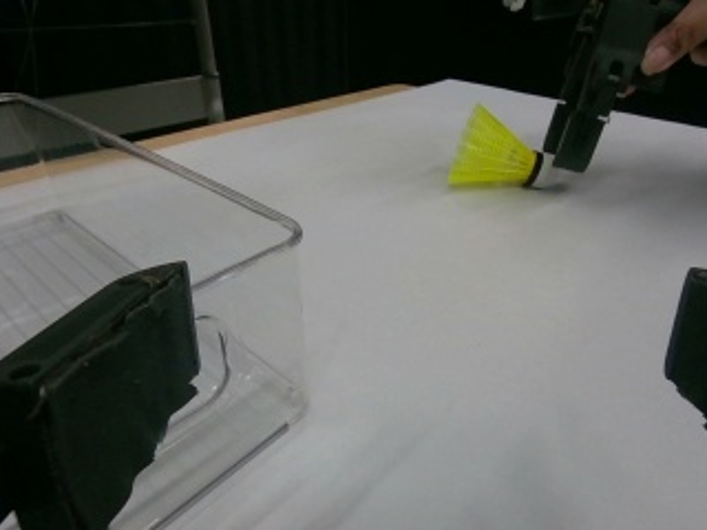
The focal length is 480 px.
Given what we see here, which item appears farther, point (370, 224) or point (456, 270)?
point (370, 224)

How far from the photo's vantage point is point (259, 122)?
1.860 feet

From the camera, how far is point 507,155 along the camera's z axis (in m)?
0.354

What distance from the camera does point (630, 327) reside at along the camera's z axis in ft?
0.755

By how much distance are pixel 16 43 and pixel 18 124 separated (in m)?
1.269

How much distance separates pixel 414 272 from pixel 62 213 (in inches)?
9.35

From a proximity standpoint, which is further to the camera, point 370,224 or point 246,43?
point 246,43

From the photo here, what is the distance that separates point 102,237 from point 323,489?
213 mm

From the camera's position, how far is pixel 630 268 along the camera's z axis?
27.6 centimetres

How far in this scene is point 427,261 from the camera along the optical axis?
0.926ft

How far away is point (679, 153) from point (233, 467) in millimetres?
493

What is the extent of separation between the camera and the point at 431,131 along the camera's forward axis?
0.494 meters

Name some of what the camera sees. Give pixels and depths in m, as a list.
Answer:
- shuttlecock (489, 153): 0.353 m

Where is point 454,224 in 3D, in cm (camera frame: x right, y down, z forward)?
(6.9, -2.8, 32.2)

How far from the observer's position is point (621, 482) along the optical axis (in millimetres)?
161

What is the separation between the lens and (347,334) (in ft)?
0.745

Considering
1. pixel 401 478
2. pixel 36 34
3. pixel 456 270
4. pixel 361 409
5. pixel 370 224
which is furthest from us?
pixel 36 34

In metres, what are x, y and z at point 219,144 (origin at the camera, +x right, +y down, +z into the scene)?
(-0.124, -0.113, 0.459)
